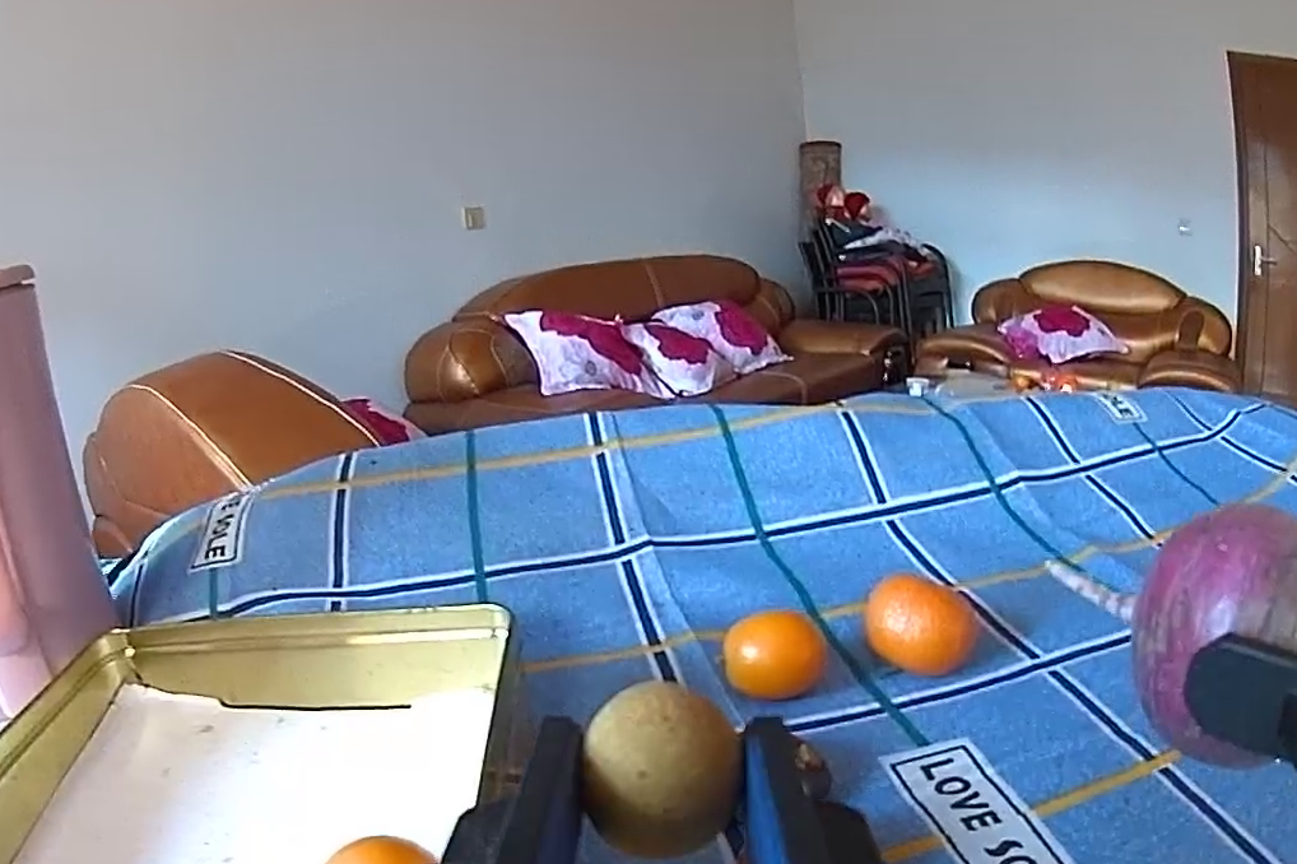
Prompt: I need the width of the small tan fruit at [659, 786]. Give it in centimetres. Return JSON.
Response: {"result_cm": 2.3}

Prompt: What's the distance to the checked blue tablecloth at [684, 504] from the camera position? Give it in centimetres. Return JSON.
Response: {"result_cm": 43.6}

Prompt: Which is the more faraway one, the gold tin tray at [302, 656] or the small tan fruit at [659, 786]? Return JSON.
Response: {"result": "gold tin tray"}

